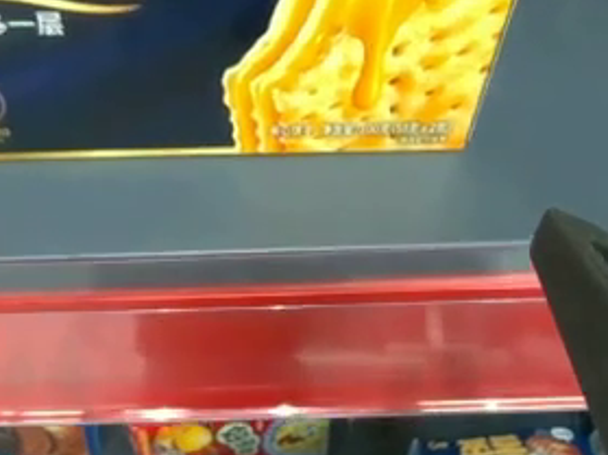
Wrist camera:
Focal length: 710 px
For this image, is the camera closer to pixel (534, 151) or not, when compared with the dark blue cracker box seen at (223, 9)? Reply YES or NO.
NO.
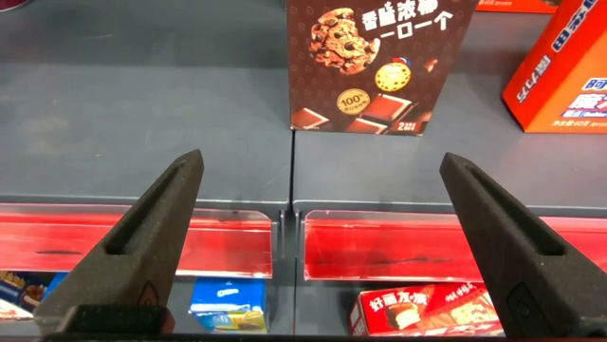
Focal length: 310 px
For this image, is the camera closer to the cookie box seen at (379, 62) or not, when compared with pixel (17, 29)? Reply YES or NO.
YES.
